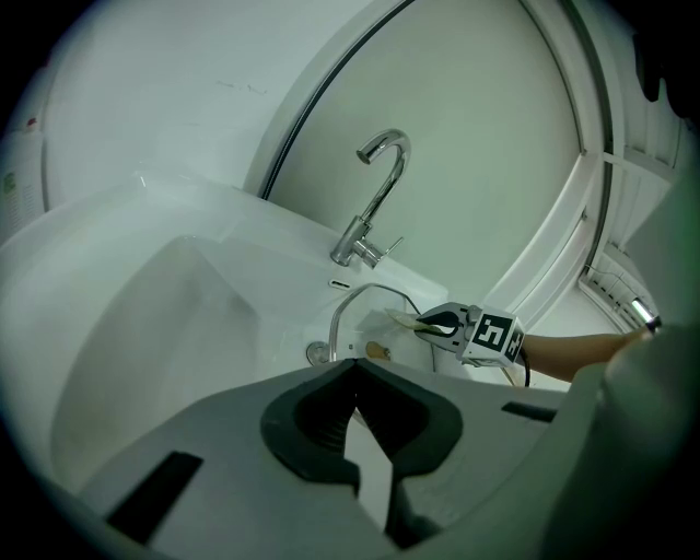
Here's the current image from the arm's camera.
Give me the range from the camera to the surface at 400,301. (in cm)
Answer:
42.9 cm.
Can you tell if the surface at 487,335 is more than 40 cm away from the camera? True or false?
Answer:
False.
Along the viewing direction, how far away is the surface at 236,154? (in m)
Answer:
0.235 m.
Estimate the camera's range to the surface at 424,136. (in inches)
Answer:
15.9 in.
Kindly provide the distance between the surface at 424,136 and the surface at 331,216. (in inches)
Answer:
15.8 in.
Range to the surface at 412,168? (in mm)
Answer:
463 mm.
